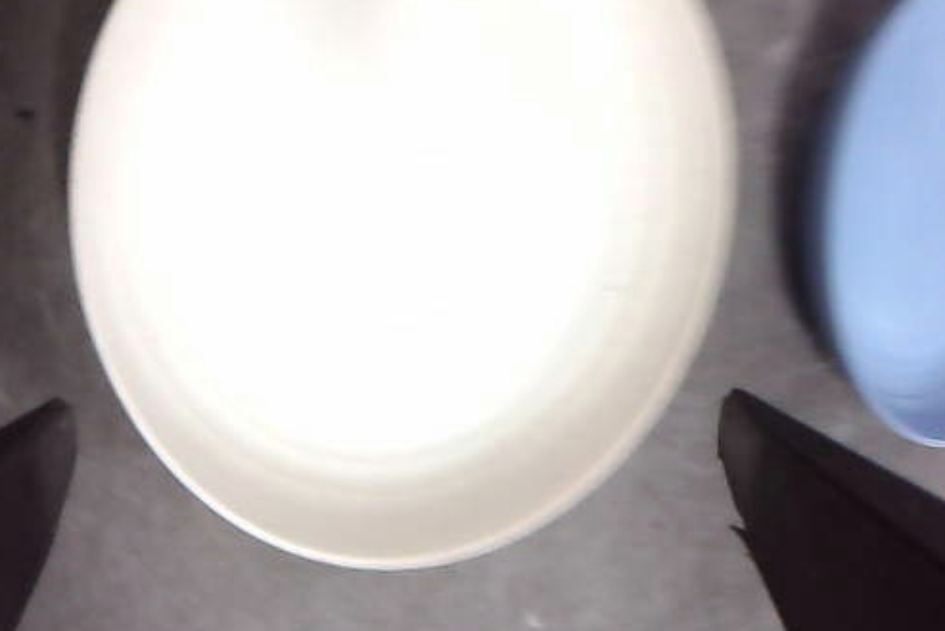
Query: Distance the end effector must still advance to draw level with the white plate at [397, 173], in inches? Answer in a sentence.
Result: Along the tool axis, the white plate at [397, 173] sits beyond the tool tip by 5.4 inches.
